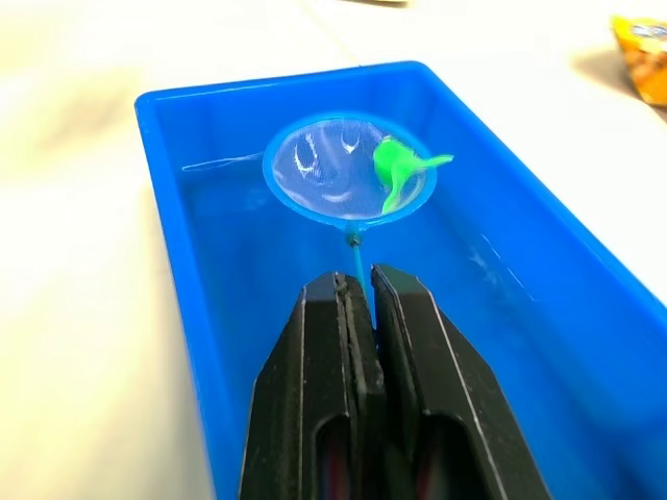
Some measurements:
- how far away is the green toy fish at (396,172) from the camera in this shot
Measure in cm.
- 17.6 centimetres
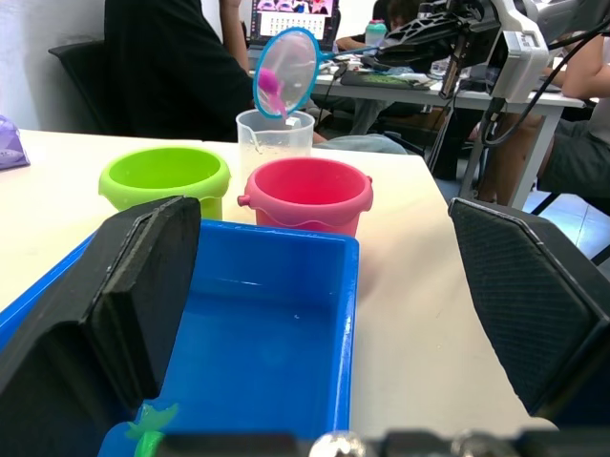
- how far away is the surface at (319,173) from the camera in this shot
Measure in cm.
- 37.0 centimetres
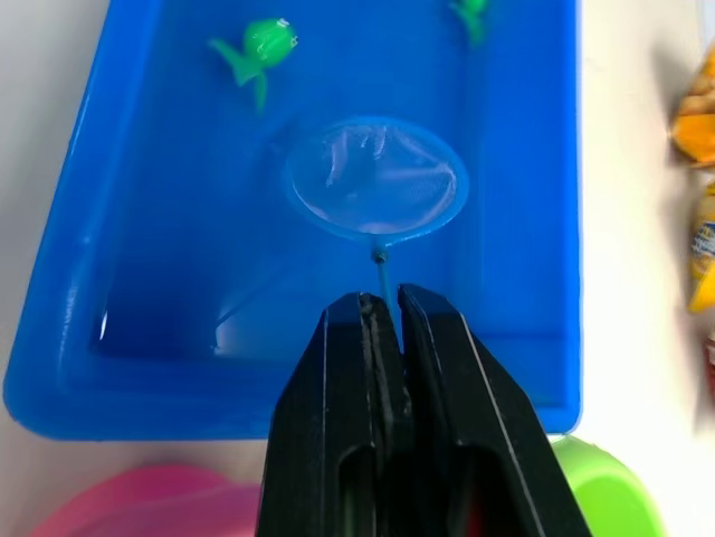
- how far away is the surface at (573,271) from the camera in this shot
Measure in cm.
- 18.4 centimetres
